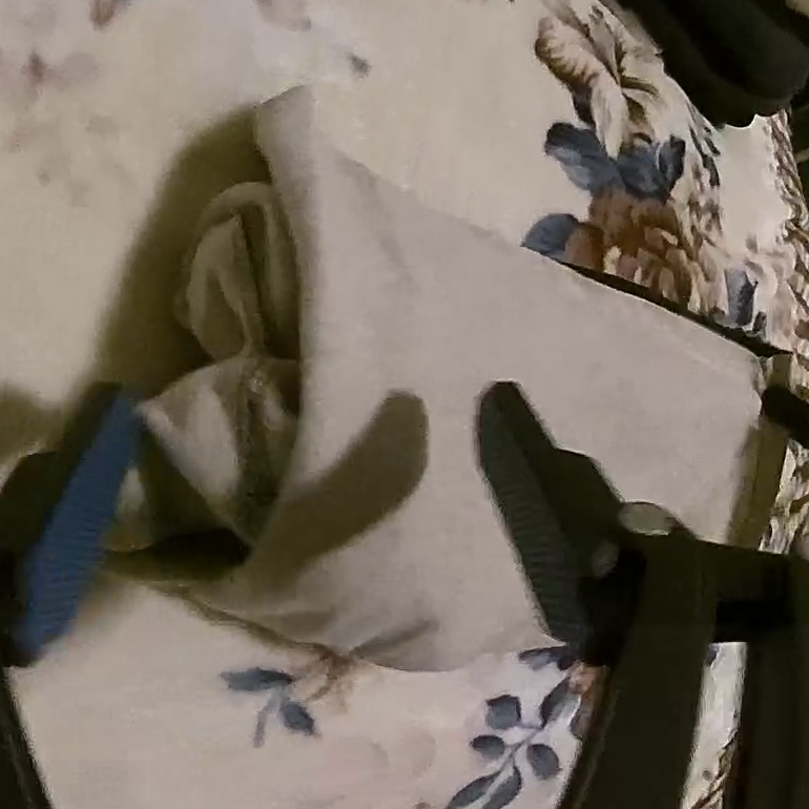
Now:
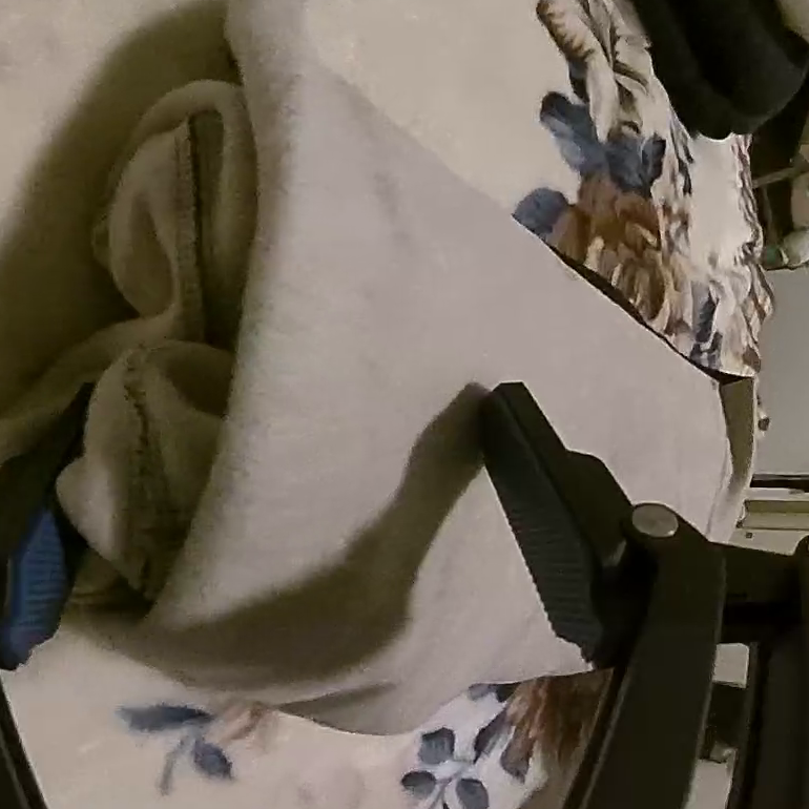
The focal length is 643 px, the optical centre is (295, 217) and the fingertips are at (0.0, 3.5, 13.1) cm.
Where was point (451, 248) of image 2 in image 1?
[453, 281]
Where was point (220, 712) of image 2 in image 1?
[301, 675]
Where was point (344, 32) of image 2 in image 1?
[352, 116]
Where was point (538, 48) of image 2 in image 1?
[538, 85]
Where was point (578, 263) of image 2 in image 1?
[596, 272]
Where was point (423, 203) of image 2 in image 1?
[426, 250]
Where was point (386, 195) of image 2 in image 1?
[392, 250]
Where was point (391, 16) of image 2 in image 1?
[392, 92]
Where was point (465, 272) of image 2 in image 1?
[468, 298]
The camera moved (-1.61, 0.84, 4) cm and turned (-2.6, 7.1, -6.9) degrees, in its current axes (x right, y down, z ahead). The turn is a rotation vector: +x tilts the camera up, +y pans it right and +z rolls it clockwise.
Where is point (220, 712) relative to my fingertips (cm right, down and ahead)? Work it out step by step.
Same point in image 1: (301, 675)
Lens distortion: too large to triangulate
Estimated depth ≈ 12.0 cm
Right of the camera ≈ -1.8 cm
Down from the camera ≈ 11.9 cm
From the fingertips = (right, down, depth) − fingertips = (-1.8, 11.9, 12.0) − (0.0, 3.5, 13.1) = (-1.8, 8.4, -1.1) cm
Between the fingers? no
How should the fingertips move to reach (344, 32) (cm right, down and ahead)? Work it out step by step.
Same point in image 1: (352, 116)
Lens distortion: small
With the camera's turn undone = (352, 116) rotated by (2.6, -7.1, 6.9) degrees = (286, 89)
Shift in x = 286 − 344 = -58 px
Pixels from centre = 286 − 295 = -9 px
Depth = (focal length × move right − pixels from centre × move ahead) ÷ shift = (643 × (-1.61) − (-9) × 4) ÷ (-58) = (-1035.23 − (-36)) ÷ (-58) = -999.23 ÷ (-58) = 17.2 cm
Right of the camera ≈ 1.3 cm
Down from the camera ≈ -5.1 cm
From the fingertips = (right, down, depth) − fingertips = (1.3, -5.1, 17.2) − (0.0, 3.5, 13.1) = (1.3, -8.6, 4.1) cm
Between the fingers? no
